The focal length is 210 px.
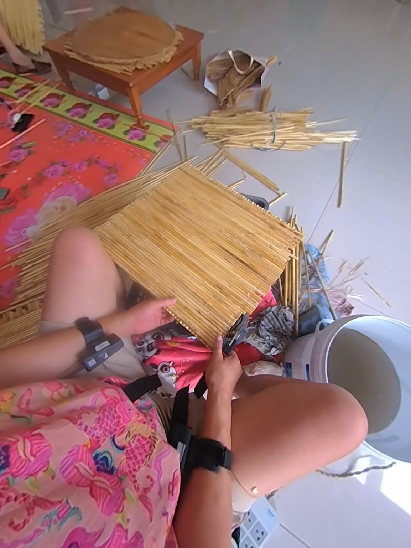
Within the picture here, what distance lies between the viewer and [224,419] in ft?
1.160

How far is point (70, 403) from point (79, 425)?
0.123ft

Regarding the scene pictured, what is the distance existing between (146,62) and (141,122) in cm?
27.3

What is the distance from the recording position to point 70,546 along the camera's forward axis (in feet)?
0.540

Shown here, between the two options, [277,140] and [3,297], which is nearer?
[3,297]

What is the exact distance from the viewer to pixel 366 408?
581mm

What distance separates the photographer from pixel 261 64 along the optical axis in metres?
1.385

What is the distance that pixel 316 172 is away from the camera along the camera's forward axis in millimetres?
1169

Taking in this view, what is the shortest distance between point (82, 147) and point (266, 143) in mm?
1118

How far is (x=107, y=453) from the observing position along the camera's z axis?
25.6 centimetres

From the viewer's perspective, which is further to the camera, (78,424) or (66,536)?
(78,424)

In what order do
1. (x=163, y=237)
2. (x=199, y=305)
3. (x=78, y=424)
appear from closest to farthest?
(x=78, y=424), (x=199, y=305), (x=163, y=237)

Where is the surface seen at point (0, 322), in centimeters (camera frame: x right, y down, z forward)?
(-81.4, 19.3, 81.8)

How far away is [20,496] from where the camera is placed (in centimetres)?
16.8

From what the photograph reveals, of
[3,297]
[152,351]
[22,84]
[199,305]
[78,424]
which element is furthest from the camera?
[22,84]

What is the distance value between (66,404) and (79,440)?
50mm

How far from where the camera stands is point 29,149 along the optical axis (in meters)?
1.230

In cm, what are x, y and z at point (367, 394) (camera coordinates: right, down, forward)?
(46.6, 34.7, 59.3)

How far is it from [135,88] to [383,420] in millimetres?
1766

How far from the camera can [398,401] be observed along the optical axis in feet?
1.768

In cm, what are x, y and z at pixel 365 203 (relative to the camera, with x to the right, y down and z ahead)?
(90.8, -40.2, 116.8)

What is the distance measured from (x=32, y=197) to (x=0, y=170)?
0.320m
